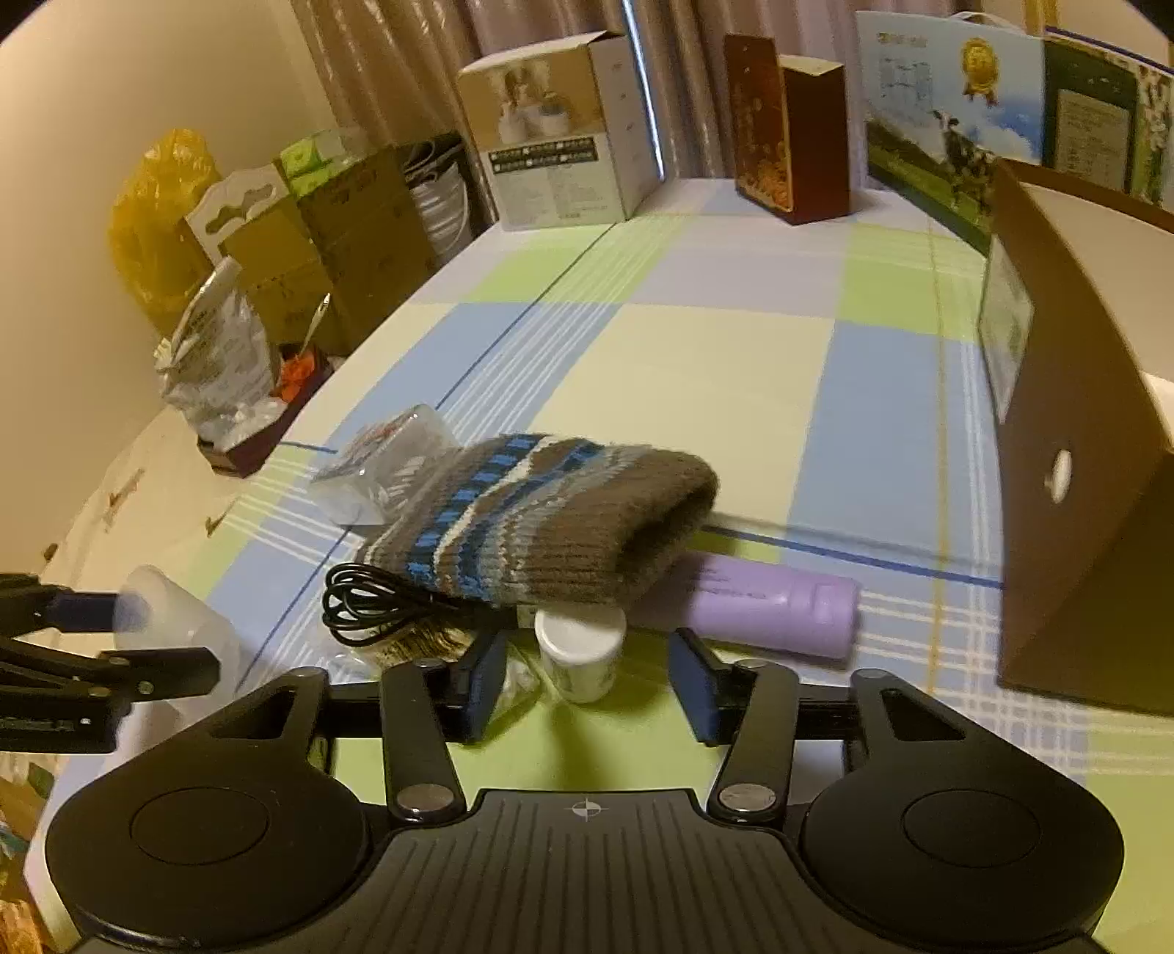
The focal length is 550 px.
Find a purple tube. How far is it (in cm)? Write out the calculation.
Pixel: (727, 597)
Edges: (737, 643), (751, 561)
Size in pixels = √((751 - 737)² + (643 - 561)²) = 83 px
Real size ≈ 2.9 cm
Depth = focal length · real size / size in pixels = 550 · 2.9 / 83 = 19.2 cm
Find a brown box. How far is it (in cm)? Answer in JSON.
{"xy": [789, 107], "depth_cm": 31.9}
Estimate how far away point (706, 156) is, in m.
1.135
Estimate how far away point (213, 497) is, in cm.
84.6
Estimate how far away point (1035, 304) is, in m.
0.155
